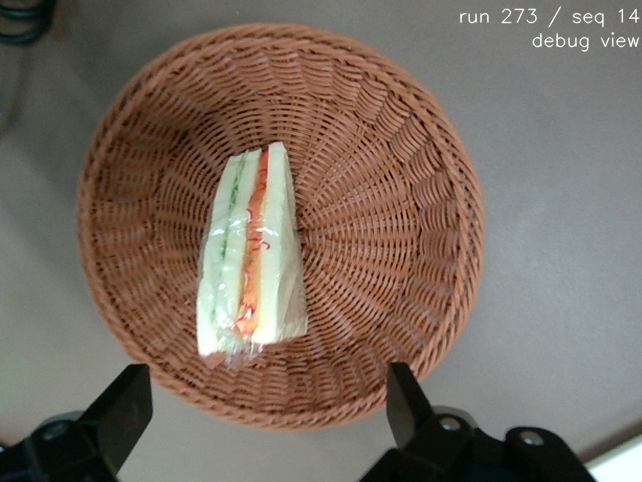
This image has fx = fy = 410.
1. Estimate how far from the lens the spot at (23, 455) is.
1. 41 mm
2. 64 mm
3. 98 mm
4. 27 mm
3
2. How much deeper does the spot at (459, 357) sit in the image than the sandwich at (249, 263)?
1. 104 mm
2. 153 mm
1
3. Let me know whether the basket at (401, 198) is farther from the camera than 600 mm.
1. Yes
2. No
2
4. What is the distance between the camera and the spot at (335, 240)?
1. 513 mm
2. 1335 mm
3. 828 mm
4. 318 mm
4
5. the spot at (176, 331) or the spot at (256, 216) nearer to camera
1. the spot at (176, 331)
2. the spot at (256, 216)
2
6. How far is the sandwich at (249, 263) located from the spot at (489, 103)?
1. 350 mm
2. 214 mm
2
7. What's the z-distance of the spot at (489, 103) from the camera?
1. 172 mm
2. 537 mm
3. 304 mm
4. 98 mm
3
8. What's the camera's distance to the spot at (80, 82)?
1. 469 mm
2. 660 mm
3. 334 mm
3
